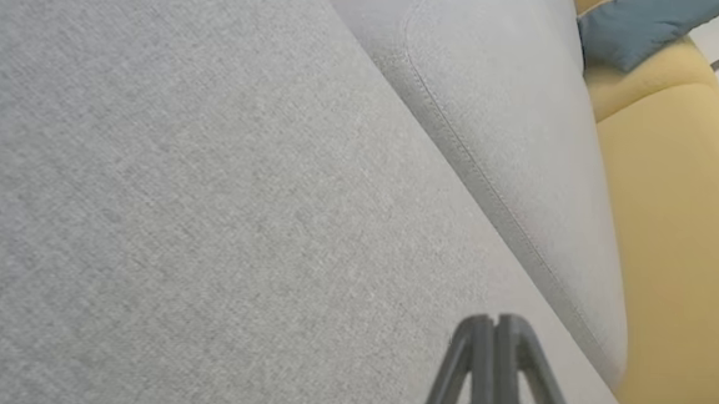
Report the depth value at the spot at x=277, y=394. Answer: Looking through the camera, the spot at x=277, y=394 is about 210 mm away.
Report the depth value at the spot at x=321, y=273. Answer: Looking through the camera, the spot at x=321, y=273 is about 258 mm away.
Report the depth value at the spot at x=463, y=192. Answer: Looking through the camera, the spot at x=463, y=192 is about 468 mm away.
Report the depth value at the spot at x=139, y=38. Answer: Looking through the camera, the spot at x=139, y=38 is about 251 mm away.
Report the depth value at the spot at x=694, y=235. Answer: Looking through the camera, the spot at x=694, y=235 is about 969 mm away.
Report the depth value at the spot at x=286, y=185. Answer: Looking through the camera, the spot at x=286, y=185 is about 271 mm away.
